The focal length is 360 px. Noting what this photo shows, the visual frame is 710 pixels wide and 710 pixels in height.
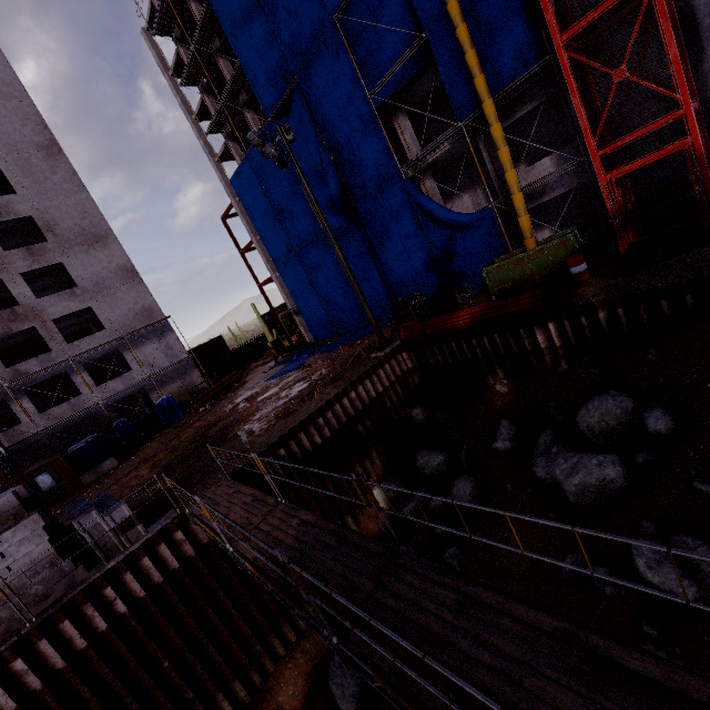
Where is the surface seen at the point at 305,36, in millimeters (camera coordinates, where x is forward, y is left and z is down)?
(19609, 2727, -17618)

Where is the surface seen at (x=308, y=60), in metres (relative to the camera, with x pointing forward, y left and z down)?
(20.17, 2.62, -16.74)

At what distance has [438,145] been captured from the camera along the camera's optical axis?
1878cm

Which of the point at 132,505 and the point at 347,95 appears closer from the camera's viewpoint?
the point at 132,505

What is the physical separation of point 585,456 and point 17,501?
1487cm

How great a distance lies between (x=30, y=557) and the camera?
9.25m

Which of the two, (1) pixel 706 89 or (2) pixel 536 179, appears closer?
(1) pixel 706 89

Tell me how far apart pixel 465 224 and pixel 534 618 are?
703 inches

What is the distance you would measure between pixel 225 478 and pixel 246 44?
86.2ft

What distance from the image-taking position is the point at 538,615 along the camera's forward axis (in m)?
3.71

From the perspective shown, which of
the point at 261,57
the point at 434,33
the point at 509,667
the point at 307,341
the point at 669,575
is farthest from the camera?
the point at 307,341

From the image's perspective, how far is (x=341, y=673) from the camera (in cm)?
1016

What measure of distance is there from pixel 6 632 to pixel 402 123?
2565 centimetres

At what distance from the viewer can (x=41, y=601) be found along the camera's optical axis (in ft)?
30.4

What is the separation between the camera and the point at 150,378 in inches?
1241

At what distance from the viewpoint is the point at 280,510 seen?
8211 millimetres

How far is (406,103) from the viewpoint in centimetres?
2097

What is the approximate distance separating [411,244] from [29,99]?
3432 cm

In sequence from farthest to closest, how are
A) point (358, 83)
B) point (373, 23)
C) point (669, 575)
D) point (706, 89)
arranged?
1. point (358, 83)
2. point (373, 23)
3. point (706, 89)
4. point (669, 575)

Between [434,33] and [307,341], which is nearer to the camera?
[434,33]

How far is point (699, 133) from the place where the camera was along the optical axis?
442 inches

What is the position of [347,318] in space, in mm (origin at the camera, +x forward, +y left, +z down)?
(28844, 586, -2929)

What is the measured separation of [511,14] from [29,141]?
1423 inches
